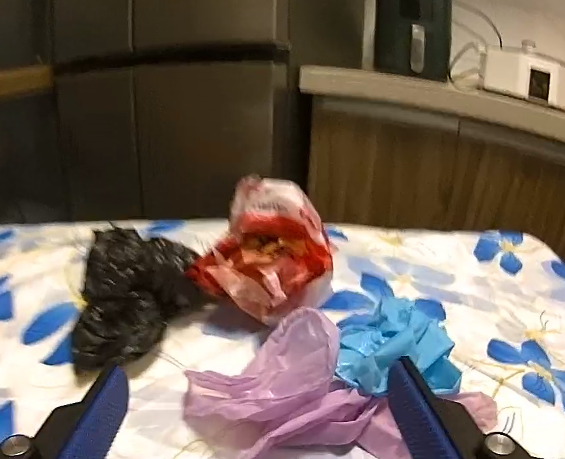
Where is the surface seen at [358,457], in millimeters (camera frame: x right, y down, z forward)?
(36, 102, 156)

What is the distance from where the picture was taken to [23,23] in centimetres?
88.8

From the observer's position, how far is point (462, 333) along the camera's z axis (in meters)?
0.253

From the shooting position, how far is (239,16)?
2.254 feet

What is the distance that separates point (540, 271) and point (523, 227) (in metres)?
0.435

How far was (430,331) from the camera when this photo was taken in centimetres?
18.3

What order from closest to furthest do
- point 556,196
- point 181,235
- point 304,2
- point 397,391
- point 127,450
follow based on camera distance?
point 397,391 → point 127,450 → point 181,235 → point 556,196 → point 304,2

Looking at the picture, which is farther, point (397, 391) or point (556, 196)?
point (556, 196)

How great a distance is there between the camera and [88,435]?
0.255ft

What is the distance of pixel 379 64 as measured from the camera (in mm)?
1041

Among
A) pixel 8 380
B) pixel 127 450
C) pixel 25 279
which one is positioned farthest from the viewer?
pixel 25 279

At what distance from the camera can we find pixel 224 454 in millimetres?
155

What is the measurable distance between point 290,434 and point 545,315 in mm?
270

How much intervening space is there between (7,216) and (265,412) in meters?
1.181

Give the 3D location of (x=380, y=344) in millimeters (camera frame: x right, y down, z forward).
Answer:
(45, 52, 173)

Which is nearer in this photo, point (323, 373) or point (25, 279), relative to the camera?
point (323, 373)

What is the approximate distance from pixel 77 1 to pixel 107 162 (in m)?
0.465

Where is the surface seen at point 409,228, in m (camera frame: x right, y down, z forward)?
(0.279, -0.005, 0.841)

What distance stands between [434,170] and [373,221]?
18.2 centimetres

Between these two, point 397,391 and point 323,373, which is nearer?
point 397,391

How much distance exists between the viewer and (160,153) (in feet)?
2.887

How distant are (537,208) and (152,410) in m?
0.805

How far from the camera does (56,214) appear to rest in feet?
3.804
